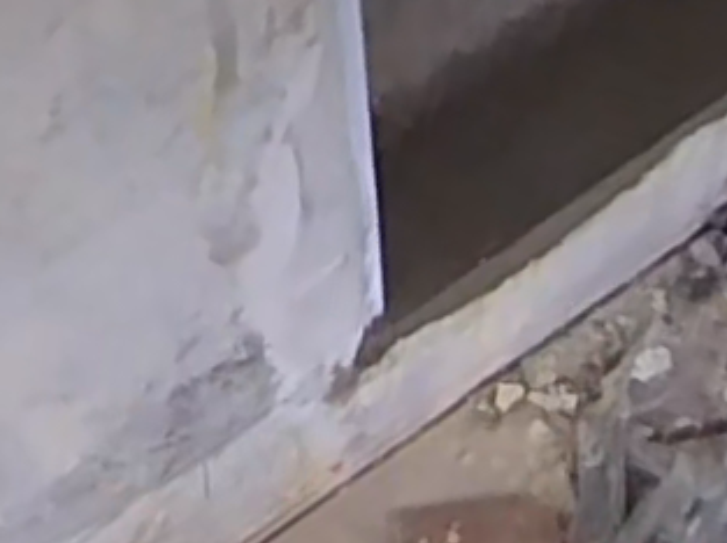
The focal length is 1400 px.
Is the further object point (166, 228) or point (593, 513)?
point (593, 513)

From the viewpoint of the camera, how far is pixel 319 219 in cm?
113.5

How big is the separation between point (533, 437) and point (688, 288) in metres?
0.281

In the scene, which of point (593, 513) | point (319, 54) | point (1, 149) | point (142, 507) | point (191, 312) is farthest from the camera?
point (593, 513)

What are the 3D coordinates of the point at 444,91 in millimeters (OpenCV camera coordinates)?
(88, -194, 1526)

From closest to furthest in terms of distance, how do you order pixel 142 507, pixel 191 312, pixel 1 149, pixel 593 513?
pixel 1 149 → pixel 191 312 → pixel 142 507 → pixel 593 513

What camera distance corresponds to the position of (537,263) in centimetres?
153.5

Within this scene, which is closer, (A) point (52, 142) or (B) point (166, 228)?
(A) point (52, 142)

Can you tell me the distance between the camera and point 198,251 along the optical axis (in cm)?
104.9

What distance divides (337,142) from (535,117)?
50.4 centimetres

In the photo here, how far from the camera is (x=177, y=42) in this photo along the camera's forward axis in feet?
2.764

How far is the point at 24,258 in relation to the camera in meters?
0.911

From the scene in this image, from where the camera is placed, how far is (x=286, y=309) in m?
1.228

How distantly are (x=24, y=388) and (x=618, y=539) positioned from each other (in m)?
0.836

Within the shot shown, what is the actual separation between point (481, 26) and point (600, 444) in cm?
51.9

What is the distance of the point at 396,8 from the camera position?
5.137 ft

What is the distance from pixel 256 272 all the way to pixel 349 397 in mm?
382

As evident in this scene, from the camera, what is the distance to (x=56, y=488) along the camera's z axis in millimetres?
1223

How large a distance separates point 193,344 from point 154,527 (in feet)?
1.100

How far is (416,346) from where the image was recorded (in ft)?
4.879

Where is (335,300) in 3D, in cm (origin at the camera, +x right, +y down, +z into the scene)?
(-2.6, 2.7, 129.2)

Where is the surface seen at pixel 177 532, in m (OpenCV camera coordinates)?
(-0.198, 0.279, 1.475)

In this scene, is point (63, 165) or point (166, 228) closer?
point (63, 165)
